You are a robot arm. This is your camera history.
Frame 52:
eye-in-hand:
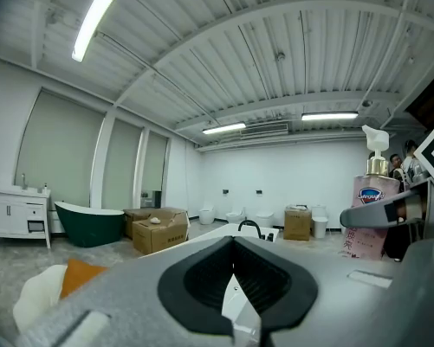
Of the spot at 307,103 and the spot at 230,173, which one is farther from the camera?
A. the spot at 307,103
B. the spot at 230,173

B

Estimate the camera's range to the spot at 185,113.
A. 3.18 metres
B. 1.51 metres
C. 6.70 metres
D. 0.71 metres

A

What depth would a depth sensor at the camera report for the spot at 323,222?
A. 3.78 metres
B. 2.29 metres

B

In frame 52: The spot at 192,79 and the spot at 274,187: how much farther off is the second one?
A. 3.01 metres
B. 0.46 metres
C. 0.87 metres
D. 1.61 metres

D

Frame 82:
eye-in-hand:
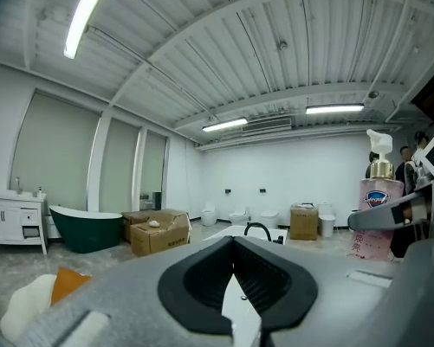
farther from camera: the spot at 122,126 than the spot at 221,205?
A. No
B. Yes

A

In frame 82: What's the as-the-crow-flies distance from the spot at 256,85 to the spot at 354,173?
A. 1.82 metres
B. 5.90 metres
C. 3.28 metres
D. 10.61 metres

C

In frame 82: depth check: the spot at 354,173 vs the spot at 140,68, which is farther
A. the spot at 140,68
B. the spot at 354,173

B

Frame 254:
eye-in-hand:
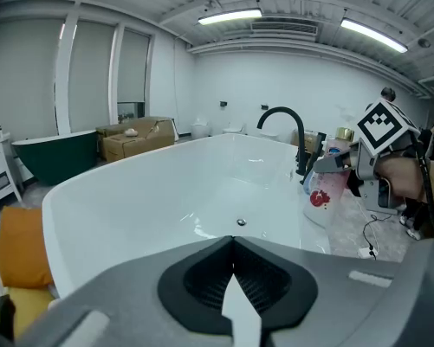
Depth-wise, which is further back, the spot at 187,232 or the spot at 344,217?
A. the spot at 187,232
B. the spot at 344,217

B

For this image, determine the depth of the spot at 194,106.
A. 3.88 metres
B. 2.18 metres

A

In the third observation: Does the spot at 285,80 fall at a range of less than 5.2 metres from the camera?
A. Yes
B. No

A

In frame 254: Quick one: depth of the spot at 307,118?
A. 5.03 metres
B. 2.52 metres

B

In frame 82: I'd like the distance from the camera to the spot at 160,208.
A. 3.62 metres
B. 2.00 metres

A

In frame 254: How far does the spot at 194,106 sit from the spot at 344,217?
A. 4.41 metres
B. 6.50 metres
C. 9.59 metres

A

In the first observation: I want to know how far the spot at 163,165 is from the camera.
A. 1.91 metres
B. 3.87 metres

B

